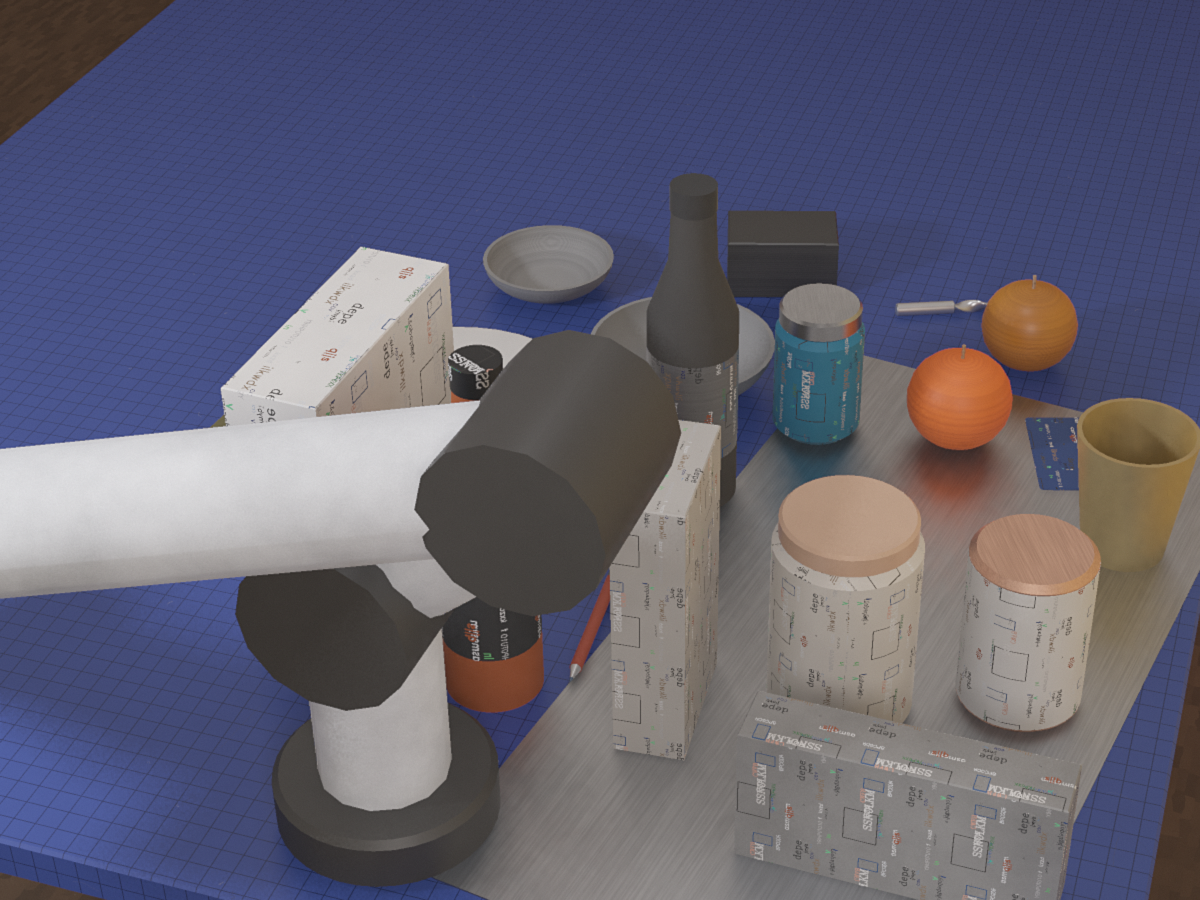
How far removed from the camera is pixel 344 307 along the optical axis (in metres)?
1.289

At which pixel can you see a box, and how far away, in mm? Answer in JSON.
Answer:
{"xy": [668, 604], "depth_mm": 1195}

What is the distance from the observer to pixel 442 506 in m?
1.015

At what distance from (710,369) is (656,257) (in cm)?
36.0

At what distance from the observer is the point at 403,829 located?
1169mm

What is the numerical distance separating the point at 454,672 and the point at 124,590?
0.248 meters

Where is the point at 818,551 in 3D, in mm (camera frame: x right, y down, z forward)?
(120, 56, 1192)

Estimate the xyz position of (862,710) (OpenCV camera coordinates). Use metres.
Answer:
(0.150, 0.149, 1.246)

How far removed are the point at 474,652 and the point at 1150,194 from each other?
0.820 metres

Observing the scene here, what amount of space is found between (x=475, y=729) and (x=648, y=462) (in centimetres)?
26.5

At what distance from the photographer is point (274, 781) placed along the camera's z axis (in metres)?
1.205

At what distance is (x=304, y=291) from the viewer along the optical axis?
5.583ft

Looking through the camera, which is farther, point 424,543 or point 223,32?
point 223,32

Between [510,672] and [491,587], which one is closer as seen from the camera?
[491,587]

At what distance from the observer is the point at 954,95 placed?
196.2cm

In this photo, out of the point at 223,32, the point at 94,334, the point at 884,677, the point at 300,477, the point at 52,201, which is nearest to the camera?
the point at 300,477

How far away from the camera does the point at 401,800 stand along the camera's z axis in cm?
118.0

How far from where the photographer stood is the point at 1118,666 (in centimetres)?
132.0
